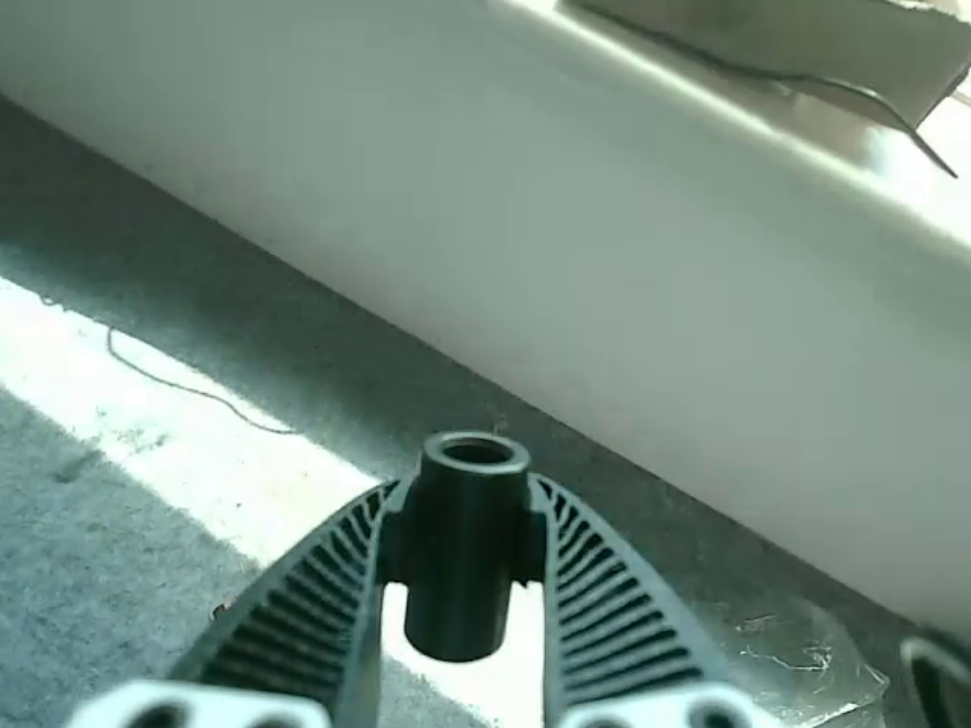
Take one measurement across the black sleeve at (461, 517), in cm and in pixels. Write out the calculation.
Actual span: about 4.1 cm
Endpoints: (461, 431), (461, 662)
Span in the image = 662 - 431 = 231 px
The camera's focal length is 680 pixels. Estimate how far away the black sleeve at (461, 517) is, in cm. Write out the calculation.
Depth = focal length * actual span / span in the image = 680 * 4.1 / 231 = 12.1 cm
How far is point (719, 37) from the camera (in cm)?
32.4
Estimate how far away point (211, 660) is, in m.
0.078
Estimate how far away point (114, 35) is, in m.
0.495
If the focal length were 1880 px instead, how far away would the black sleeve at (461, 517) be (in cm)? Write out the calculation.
Depth = focal length * actual span / span in the image = 1880 * 4.1 / 231 = 33.4 cm
